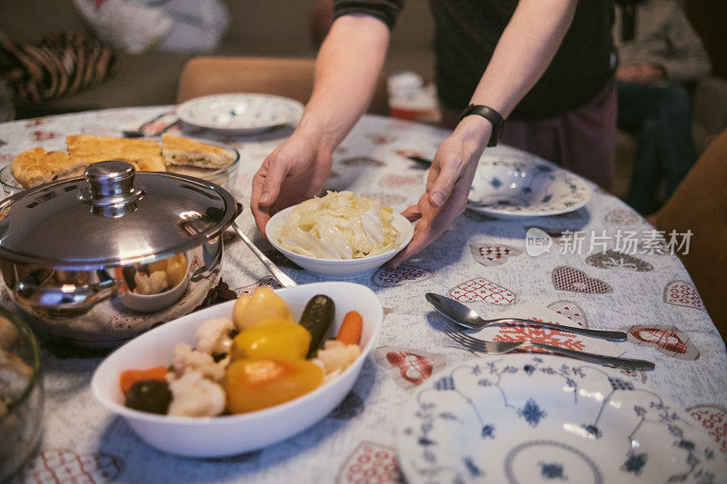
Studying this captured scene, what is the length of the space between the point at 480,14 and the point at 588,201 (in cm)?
65

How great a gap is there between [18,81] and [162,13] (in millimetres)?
1128

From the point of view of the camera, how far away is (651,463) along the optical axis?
532 millimetres

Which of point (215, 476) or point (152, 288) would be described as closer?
point (215, 476)

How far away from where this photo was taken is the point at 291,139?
1.05m

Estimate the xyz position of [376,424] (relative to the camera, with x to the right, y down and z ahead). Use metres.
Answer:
(0.01, 0.20, 0.58)

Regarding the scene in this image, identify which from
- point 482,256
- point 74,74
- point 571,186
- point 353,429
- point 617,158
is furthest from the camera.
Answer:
point 617,158

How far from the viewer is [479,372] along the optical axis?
607 mm

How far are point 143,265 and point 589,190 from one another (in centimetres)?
90

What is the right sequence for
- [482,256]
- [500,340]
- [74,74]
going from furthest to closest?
[74,74] > [482,256] > [500,340]

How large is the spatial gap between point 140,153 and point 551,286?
778mm

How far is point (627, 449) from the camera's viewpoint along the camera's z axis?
55 centimetres

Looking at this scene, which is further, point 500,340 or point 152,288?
point 500,340

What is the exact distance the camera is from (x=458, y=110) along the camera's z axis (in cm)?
172

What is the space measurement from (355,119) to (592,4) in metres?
0.66

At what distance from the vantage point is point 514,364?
2.02 ft

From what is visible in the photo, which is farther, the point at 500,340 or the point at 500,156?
the point at 500,156

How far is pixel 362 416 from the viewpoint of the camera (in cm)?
59

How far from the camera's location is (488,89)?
42.6 inches

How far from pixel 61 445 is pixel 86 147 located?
2.13 ft

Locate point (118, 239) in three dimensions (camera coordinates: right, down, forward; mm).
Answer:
(-269, -3, 589)

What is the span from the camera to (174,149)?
1050 millimetres

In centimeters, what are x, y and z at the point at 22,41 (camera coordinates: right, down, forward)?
(-198, -116, 311)
